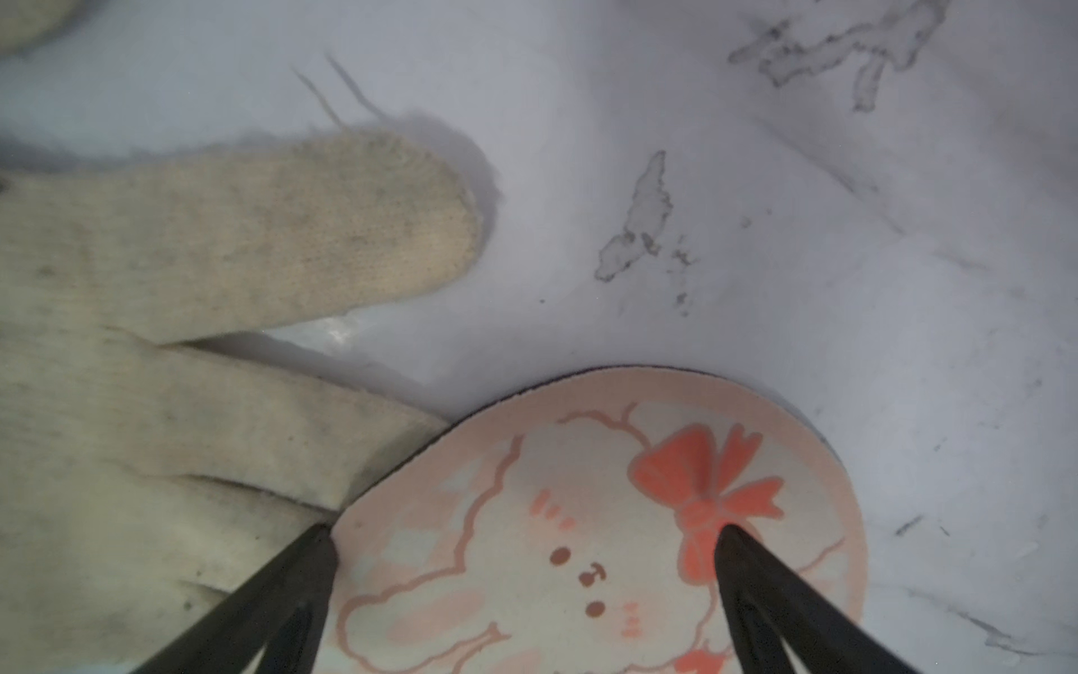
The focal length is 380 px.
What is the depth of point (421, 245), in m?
0.075
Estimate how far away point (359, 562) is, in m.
0.093
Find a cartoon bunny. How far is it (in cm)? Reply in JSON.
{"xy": [578, 588], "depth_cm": 10.5}
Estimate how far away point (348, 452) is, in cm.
8.5
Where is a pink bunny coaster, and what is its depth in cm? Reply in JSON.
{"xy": [525, 555], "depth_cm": 10.0}
